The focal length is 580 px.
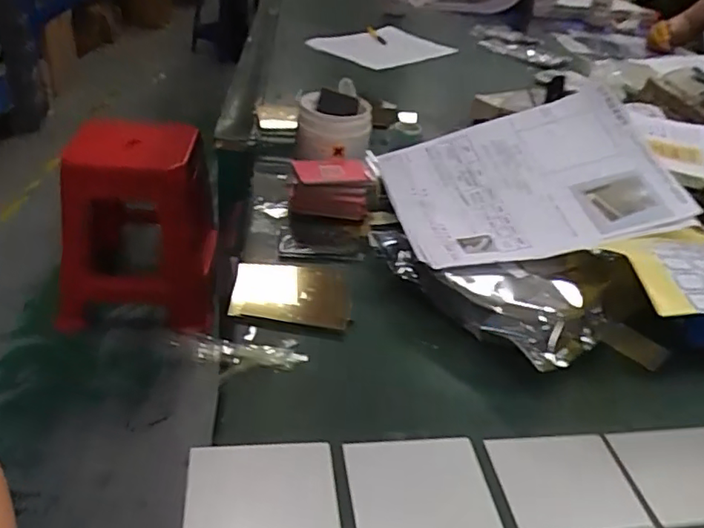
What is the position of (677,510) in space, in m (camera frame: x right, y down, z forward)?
(0.235, 0.178, 0.421)

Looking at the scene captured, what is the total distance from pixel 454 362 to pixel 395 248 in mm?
147

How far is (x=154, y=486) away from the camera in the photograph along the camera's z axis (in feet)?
3.71

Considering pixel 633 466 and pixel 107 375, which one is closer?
pixel 633 466

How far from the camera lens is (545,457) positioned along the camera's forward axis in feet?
1.47

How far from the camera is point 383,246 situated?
0.62 meters

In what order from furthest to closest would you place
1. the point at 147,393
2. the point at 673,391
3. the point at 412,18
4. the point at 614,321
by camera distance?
the point at 412,18
the point at 147,393
the point at 614,321
the point at 673,391

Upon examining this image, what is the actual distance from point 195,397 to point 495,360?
0.98m

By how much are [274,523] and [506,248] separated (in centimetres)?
34.3

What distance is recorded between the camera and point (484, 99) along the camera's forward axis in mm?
885

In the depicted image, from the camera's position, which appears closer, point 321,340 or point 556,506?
point 556,506

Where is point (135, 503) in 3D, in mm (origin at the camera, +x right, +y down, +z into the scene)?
(-418, 462, 1126)

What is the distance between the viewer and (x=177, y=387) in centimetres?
137.2

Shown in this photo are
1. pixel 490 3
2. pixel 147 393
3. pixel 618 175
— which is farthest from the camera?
pixel 490 3

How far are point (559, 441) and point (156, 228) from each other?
1414 mm

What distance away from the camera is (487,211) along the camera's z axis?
0.63 meters

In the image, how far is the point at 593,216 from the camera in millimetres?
604

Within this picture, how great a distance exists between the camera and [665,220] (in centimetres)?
59.3

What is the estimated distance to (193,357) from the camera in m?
1.43

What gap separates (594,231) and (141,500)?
3.204ft

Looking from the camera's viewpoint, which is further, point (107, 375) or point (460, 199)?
point (107, 375)

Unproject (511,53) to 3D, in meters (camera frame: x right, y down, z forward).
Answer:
(0.368, -0.486, 1.343)

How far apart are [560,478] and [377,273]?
0.26m
